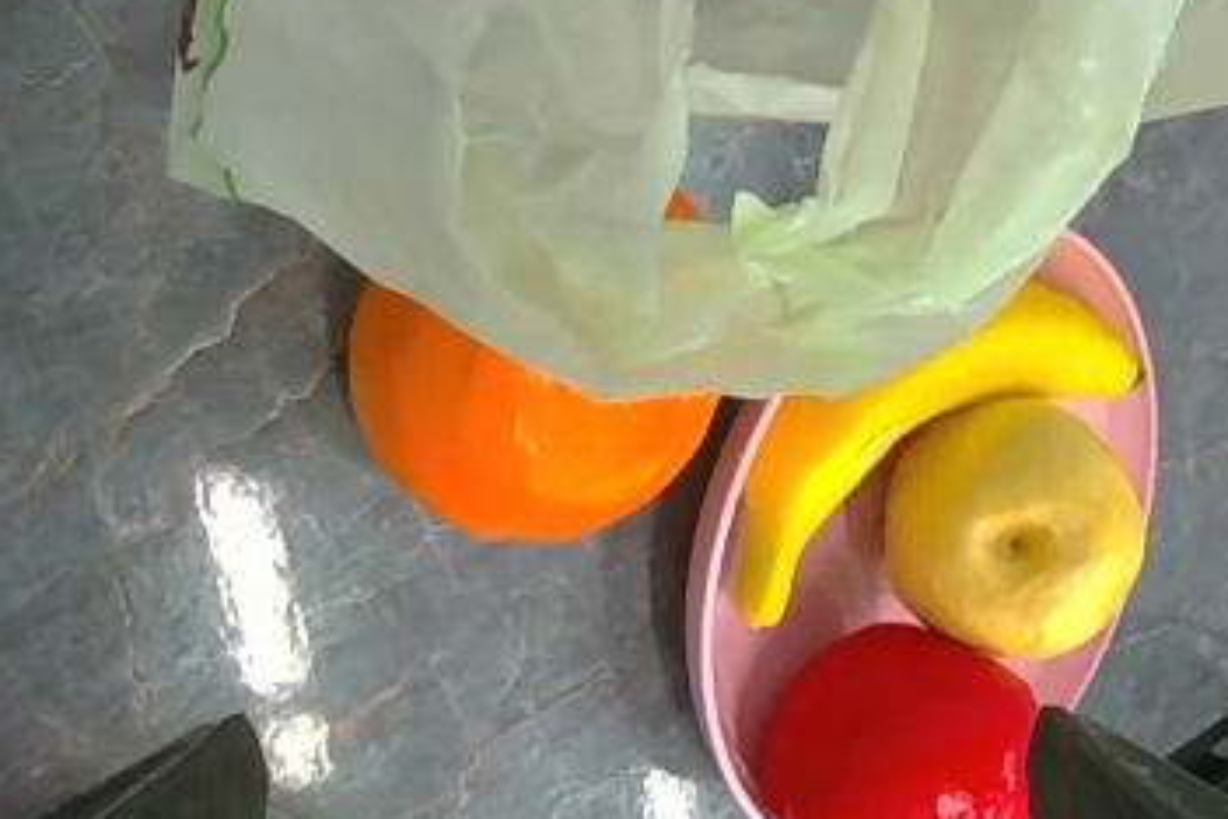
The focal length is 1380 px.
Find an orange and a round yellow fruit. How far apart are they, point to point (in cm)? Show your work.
Orange: pixel (484, 439), depth ≈ 27.0 cm
Round yellow fruit: pixel (1012, 516), depth ≈ 35.8 cm
Difference in the image plane ≈ 12.7 cm
Depth difference = 35.8 - 27.0 = 8.8 cm
Total distance = √(difference in the image plane² + depth difference²) = √(12.7² + 8.8²) = 15.5 cm
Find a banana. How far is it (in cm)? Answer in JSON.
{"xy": [1044, 344], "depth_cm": 37.9}
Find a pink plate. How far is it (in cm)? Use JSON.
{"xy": [743, 666], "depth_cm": 38.5}
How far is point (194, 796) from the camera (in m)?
0.127
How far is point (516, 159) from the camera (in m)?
0.181
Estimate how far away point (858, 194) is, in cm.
19.3
